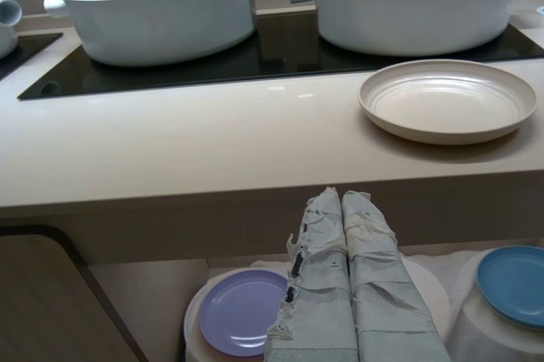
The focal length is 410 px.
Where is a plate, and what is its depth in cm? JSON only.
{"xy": [449, 102], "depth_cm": 51.3}
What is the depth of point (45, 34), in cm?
89.7
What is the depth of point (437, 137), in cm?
41.6
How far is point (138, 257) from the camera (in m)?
0.48
